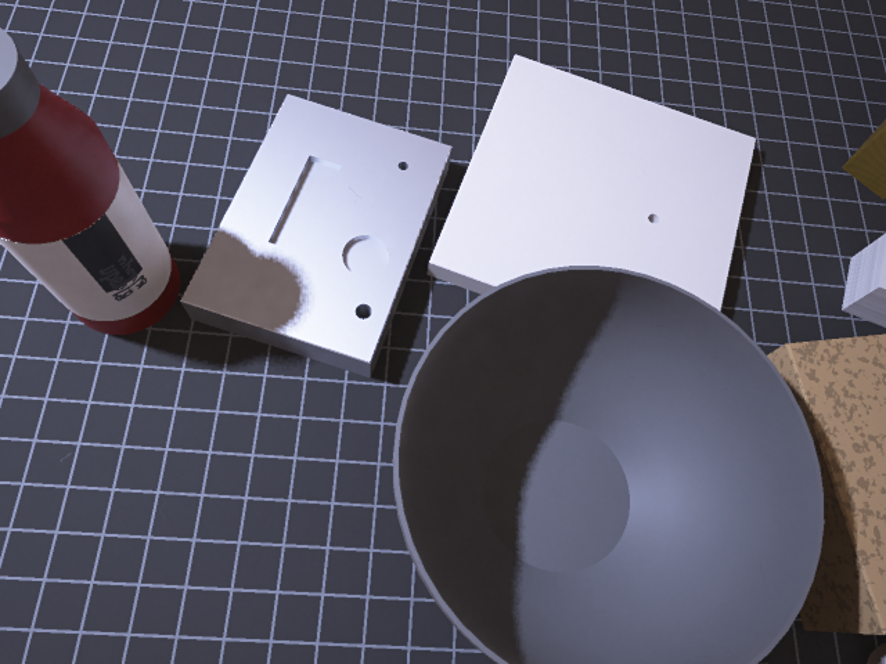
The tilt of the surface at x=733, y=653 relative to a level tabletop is 86°.
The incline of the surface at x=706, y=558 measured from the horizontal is 56°.
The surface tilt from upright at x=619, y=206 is 90°.
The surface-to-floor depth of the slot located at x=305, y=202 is 4 mm.
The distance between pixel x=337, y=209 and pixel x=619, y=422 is 150 mm.
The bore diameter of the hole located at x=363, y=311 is 7 mm.
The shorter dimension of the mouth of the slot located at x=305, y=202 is 15 mm.
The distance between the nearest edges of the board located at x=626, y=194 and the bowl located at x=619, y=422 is 22 mm.
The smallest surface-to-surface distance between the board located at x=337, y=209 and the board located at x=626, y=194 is 8 mm.
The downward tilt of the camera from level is 67°.
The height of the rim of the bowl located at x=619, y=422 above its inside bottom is 68 mm.
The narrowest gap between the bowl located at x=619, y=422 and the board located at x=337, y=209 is 32 mm.
